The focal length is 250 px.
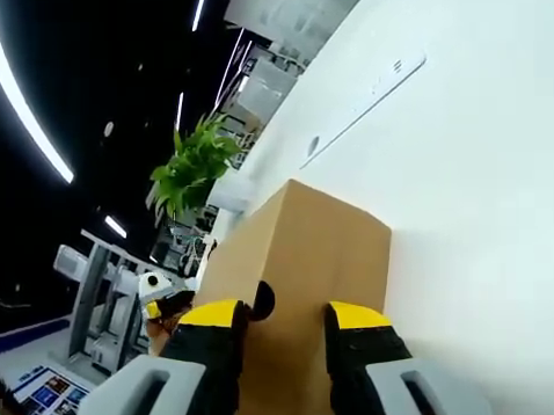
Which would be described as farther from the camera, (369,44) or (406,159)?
(369,44)

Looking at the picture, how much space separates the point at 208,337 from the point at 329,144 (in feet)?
1.288

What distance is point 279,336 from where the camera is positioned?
4.18 inches

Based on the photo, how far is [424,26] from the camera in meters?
0.225

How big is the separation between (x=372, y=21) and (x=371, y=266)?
57.5cm

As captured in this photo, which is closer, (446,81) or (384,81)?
(446,81)

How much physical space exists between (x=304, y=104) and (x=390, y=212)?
1.977 ft

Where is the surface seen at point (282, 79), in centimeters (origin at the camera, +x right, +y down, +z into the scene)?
(4.3, -97.3, 167.4)

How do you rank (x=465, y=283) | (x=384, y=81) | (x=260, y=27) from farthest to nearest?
(x=260, y=27) > (x=384, y=81) > (x=465, y=283)

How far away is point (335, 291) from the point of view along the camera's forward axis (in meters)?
0.125

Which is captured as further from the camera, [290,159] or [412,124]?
[290,159]

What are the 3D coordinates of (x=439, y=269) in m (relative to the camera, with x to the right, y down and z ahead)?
(0.113, 0.045, 0.139)

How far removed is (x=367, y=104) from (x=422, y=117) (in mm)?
138

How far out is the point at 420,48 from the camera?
0.231 metres

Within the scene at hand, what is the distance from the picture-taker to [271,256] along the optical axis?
0.117 meters

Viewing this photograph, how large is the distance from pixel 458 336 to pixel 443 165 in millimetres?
133

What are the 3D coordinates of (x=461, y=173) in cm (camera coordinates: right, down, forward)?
(14.0, -2.3, 14.5)

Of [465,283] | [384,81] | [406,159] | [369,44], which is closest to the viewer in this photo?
[465,283]

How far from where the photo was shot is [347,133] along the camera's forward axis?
36.0cm

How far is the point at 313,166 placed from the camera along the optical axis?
0.445 m

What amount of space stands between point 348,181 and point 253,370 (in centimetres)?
26.0

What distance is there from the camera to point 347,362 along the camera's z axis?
6.7 cm

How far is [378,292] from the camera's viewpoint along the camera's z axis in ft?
0.447
